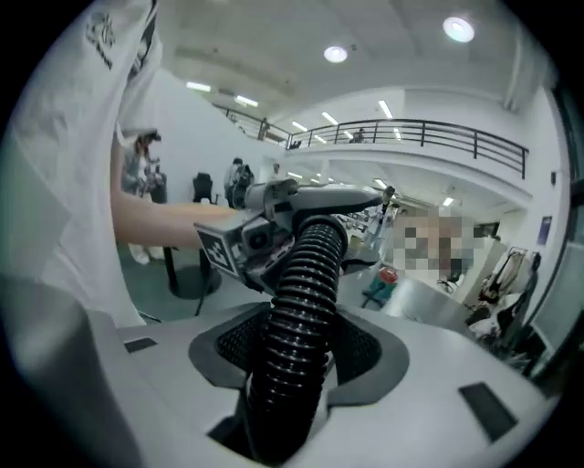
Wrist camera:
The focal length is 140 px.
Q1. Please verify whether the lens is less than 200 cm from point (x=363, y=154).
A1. No

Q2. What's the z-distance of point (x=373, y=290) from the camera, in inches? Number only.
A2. 66.0

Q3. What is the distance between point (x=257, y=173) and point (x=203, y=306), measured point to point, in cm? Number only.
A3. 392.2

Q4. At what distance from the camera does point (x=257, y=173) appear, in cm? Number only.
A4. 397.8

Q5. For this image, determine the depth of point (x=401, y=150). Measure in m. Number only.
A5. 2.494

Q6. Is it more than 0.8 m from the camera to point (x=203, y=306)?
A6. Yes

